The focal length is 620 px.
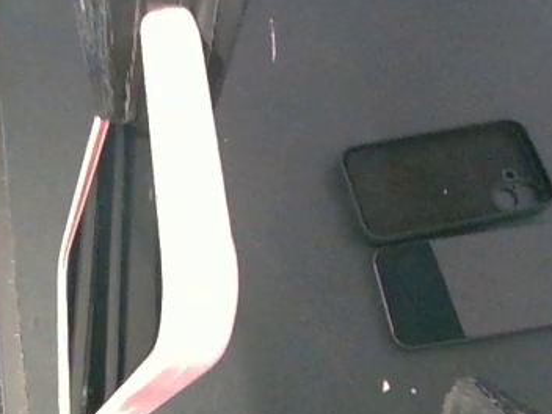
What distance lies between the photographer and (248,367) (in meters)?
0.392

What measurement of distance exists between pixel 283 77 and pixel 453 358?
0.237 metres

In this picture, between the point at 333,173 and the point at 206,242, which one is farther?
the point at 333,173

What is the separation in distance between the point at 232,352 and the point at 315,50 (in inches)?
9.74

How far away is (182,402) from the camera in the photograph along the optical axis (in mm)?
377

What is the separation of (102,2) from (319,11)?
422 mm

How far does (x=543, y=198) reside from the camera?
1.531 feet

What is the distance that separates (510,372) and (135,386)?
0.360 meters

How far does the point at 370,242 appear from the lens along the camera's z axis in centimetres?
43.5

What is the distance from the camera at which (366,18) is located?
0.517 metres

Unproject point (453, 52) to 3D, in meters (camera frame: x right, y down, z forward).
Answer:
(0.143, -0.126, 0.514)

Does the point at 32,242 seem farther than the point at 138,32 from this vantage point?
Yes

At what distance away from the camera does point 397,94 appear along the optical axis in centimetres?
49.0

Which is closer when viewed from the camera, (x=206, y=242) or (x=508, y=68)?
(x=206, y=242)

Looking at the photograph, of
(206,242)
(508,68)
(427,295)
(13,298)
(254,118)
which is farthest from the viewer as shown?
(508,68)

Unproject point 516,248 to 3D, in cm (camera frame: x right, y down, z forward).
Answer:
(16.5, 2.9, 44.6)

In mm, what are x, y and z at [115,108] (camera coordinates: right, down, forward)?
(-32, -20, 120)

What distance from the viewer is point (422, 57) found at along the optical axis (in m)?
0.508

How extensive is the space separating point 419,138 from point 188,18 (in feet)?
1.240

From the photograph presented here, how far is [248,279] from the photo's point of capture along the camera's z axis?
0.414 metres

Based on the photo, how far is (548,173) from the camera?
480mm

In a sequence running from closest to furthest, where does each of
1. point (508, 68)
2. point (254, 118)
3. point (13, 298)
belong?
1. point (13, 298)
2. point (254, 118)
3. point (508, 68)

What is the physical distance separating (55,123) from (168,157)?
373mm
